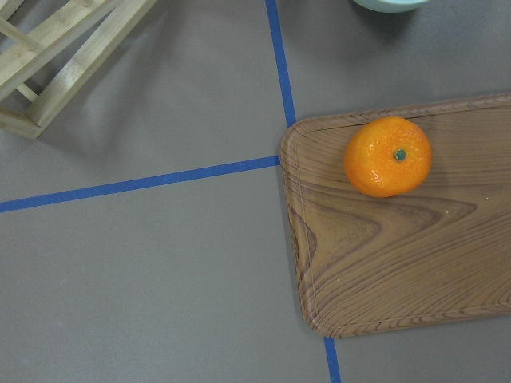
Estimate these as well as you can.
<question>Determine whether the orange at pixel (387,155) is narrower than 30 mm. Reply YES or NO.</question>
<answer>NO</answer>
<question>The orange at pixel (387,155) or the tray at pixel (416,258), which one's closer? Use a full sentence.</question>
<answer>Of the tray at pixel (416,258) and the orange at pixel (387,155), the shallower in depth is the orange.</answer>
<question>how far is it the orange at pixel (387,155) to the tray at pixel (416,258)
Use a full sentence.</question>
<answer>Measured in 3D, the distance from the orange at pixel (387,155) to the tray at pixel (416,258) is 117 mm.</answer>
